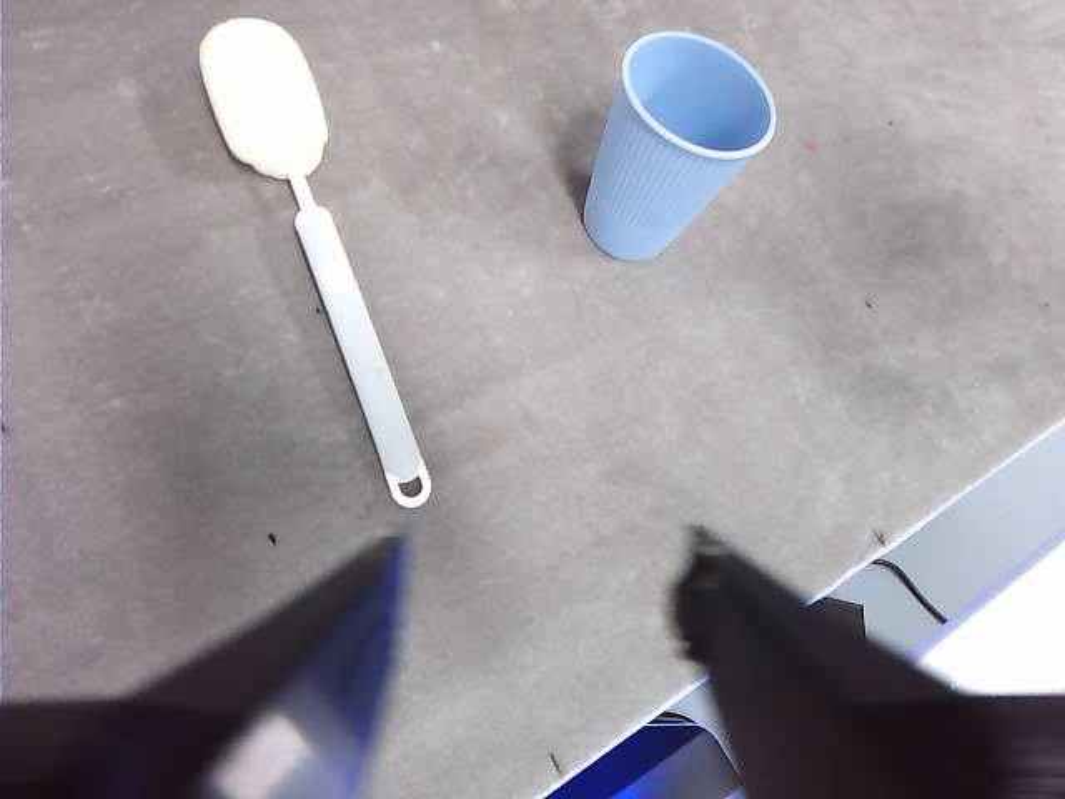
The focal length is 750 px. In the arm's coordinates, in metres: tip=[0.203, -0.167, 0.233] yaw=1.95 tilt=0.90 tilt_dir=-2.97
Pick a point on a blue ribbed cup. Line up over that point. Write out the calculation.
Blue ribbed cup: pixel (693, 112)
Going straight down, the gripper lands at: (416, 718)
Error right in the image ≈ 0.123 m
Error up in the image ≈ 0.312 m
Image right, in the arm's axes = (cos(yaw), sin(yaw)) = (cos(1.95), sin(1.95)) = (-0.370, 0.929)
Image up, in the arm's axes = (-sin(yaw), cos(yaw)) = (-0.929, -0.370)
Move = error right × image right + error up × image up = 0.123 × (-0.370, 0.929) + 0.312 × (-0.929, -0.370) = (-0.335, -0.001) m
Target = tip + move = (0.203, -0.167) + (-0.335, -0.001) = (-0.132, -0.168) m
Distance to move = √((-0.335)² + (-0.001)²) = 0.335 m
Lined up to begin with (within 0.02 m)? 0.335 ≥ 0.02, so no
